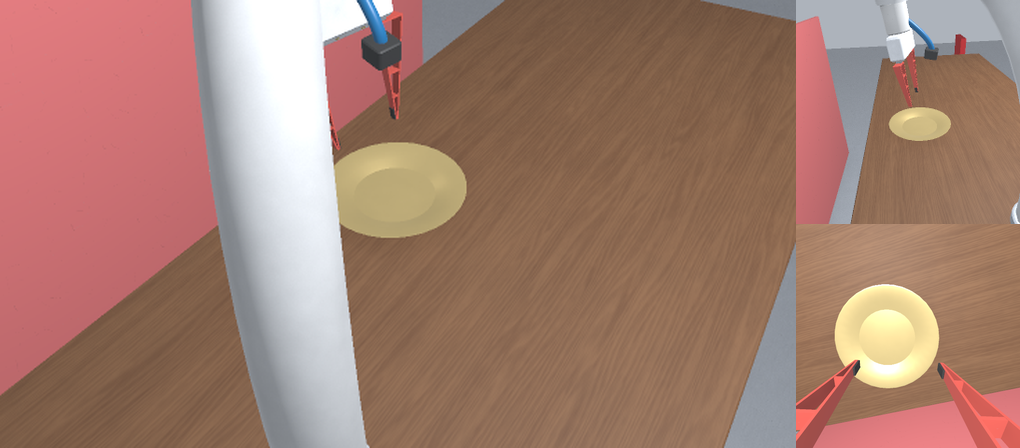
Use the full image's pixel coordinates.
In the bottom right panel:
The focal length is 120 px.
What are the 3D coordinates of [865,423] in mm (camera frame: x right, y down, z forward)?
(-256, 521, 681)

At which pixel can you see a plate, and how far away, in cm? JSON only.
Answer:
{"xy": [887, 335], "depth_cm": 22.8}

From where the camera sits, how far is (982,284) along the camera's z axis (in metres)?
0.226

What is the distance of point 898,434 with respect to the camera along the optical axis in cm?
58.0

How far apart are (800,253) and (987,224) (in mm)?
337

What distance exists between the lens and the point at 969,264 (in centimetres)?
22.1

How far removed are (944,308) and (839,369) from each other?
24.6cm

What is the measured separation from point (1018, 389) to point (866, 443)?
2.840 ft

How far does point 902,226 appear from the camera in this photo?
0.678 feet

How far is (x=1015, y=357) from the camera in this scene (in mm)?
248

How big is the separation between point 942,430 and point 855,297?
2.190 ft

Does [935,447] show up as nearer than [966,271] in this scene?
No

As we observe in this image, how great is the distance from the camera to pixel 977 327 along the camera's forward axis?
237 mm

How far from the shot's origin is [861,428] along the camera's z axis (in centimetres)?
65.4

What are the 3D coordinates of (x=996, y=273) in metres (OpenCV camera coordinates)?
(0.156, -0.111, 0.225)

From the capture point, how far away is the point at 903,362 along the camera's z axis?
0.771 feet

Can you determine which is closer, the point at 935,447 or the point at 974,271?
the point at 974,271
